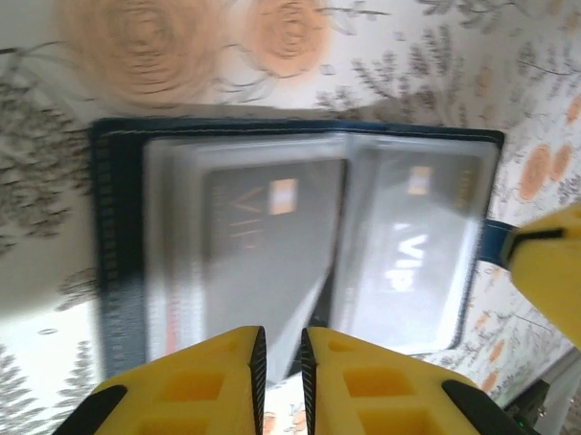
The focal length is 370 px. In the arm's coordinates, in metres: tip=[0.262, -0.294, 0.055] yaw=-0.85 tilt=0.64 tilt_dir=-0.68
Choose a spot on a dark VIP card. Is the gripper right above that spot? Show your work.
Dark VIP card: at (270, 216)
Going straight down, the gripper lands at: (227, 290)
Offset right in the picture ~ 0.016 m
Offset up in the picture ~ 0.022 m
Picture right, in the arm's axes = (cos(yaw), sin(yaw)) = (cos(-0.85), sin(-0.85)) = (0.660, -0.751)
Picture up, in the arm's axes = (-sin(yaw), cos(yaw)) = (0.751, 0.660)
Move = offset right * picture right + offset up * picture up = 0.016 * (0.660, -0.751) + 0.022 * (0.751, 0.660) = (0.027, 0.003) m
Target = tip + move = (0.262, -0.294) + (0.027, 0.003) = (0.289, -0.291) m
Distance to move = sqrt(0.027**2 + 0.003**2) = 0.027 m
Lined up (within 0.02 m)? 0.027 >= 0.02, so no
